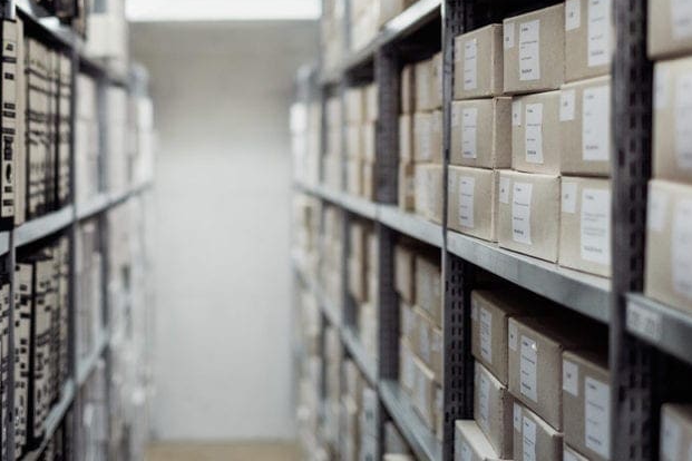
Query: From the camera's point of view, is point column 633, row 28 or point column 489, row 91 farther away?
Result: point column 489, row 91
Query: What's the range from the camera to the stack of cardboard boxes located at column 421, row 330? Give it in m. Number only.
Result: 2.04
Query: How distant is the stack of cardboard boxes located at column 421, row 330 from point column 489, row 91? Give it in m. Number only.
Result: 0.53
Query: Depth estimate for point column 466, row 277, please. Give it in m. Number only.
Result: 1.82
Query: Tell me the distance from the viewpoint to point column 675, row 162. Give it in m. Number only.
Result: 1.19
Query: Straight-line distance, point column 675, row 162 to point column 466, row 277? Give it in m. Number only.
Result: 0.64
